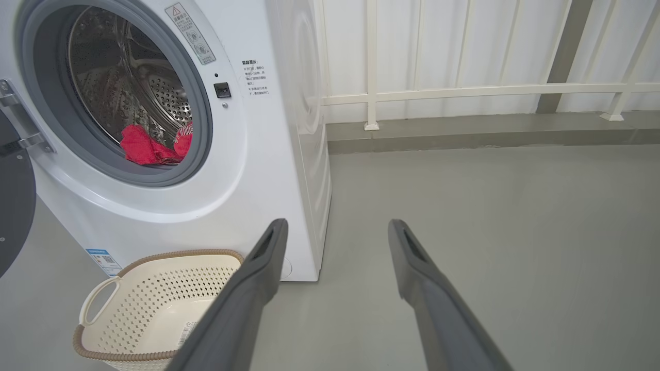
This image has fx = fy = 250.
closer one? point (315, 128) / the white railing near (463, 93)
Point (315, 128)

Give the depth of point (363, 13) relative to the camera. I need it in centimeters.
About 110.9 cm

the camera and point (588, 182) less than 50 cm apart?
No

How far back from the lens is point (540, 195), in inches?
About 33.2 in

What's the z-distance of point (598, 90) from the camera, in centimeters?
About 116.2 cm

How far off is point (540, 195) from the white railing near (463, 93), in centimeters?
About 64.7 cm

